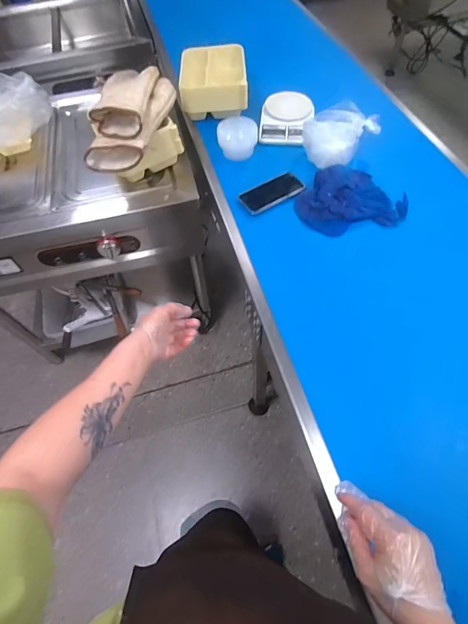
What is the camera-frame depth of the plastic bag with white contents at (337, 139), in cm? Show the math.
Edge pixels: (319, 169), (374, 114)
Actual span parallel to the image plane ≈ 19.5 cm
Apparent span = √((374 - 319)² + (169 - 114)²) = 78 px
Focal length ≈ 350 px
Depth = focal length · actual span / apparent span = 350 · 19.5 / 78 = 87.5 cm
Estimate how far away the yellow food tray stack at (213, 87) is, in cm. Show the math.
Edge pixels: (215, 45), (214, 118)
Actual span parallel to the image plane ≈ 21.2 cm
Apparent span = √((215 - 214)² + (118 - 45)²) = 73 px
Depth = focal length · actual span / apparent span = 350 · 21.2 / 73 = 101.6 cm
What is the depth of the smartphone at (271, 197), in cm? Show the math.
Edge pixels: (243, 207), (298, 179)
Actual span parallel to the image plane ≈ 14.8 cm
Apparent span = √((298 - 243)² + (207 - 179)²) = 62 px
Depth = focal length · actual span / apparent span = 350 · 14.8 / 62 = 83.5 cm
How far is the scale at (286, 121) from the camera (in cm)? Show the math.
Edge pixels: (260, 114), (314, 114)
Actual span parallel to the image plane ≈ 15.3 cm
Apparent span = 314 - 260 = 54 px
Depth = focal length · actual span / apparent span = 350 · 15.3 / 54 = 99.2 cm
